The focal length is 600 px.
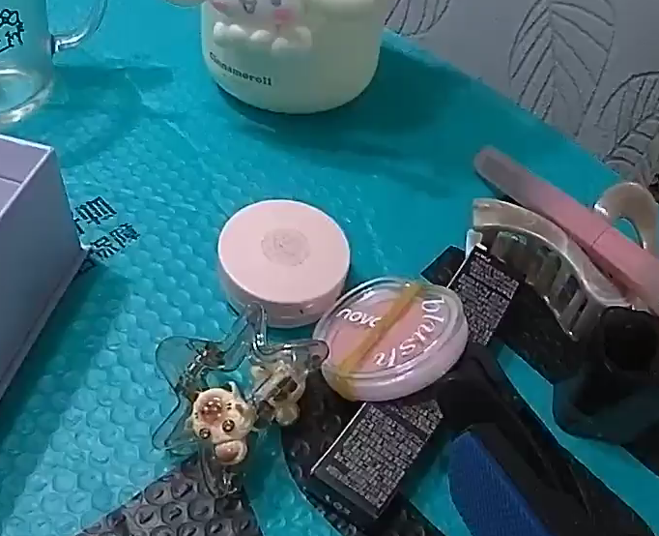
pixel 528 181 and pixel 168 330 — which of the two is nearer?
pixel 168 330

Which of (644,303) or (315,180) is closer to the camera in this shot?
(644,303)

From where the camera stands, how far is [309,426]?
202mm

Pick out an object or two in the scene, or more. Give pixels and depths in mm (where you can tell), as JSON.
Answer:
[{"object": "blush compact", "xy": [396, 338], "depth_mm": 195}, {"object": "small black box", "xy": [372, 459], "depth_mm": 179}, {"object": "round pink compact", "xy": [280, 260], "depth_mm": 219}, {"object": "open white box", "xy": [48, 217], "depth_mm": 197}, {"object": "clear star hair clip", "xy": [232, 401]}, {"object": "teal bubble mat", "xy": [106, 517], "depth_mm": 169}]

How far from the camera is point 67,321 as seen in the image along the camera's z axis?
212 mm

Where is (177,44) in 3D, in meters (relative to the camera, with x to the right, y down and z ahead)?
(-0.091, -0.140, 0.342)

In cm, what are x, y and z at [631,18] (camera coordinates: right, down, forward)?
(22.6, -17.0, 35.9)

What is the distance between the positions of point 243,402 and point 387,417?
4.9 centimetres

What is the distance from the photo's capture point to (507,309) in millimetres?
246

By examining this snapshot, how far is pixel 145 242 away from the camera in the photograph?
0.24 m

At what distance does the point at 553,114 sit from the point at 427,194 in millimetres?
202

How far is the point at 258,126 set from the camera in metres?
0.30

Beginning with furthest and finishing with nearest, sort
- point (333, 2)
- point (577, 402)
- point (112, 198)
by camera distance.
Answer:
1. point (112, 198)
2. point (333, 2)
3. point (577, 402)

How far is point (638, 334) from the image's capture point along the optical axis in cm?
20.4

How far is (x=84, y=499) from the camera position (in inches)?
6.75

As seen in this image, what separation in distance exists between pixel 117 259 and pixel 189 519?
0.11 meters

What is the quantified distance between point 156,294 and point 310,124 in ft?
0.43

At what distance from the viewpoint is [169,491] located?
0.587 ft
